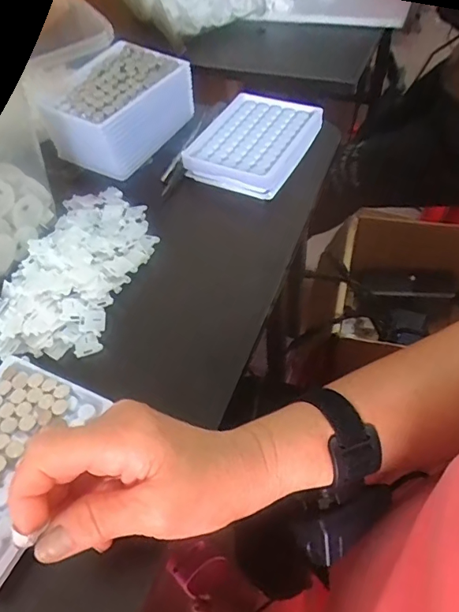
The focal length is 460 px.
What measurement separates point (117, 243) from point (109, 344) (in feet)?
0.696

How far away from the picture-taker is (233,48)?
27.87 inches

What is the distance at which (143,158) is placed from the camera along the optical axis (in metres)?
0.481

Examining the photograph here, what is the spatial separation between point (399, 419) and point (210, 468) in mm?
134

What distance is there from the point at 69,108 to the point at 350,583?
0.468m

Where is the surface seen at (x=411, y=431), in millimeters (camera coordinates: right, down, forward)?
(118, 82, 300)

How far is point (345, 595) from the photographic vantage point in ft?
1.073

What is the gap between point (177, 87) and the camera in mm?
476

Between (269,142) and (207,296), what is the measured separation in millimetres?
191

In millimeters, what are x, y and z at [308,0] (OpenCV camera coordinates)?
(118, -453, 687)

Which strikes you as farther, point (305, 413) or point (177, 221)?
point (177, 221)

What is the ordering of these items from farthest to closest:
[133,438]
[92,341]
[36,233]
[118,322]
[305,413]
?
1. [118,322]
2. [36,233]
3. [92,341]
4. [305,413]
5. [133,438]

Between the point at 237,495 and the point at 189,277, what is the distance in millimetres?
329

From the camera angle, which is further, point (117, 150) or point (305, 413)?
point (117, 150)

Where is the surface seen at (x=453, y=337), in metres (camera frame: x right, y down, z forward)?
(0.165, 0.023, 0.340)

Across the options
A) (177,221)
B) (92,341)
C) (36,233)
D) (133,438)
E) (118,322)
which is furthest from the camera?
(118,322)

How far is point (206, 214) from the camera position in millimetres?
488

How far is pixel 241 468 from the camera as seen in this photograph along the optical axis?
252 millimetres

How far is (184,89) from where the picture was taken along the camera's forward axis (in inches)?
19.15

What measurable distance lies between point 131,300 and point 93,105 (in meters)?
0.227

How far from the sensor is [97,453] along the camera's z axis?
0.734ft

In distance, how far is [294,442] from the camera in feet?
0.896
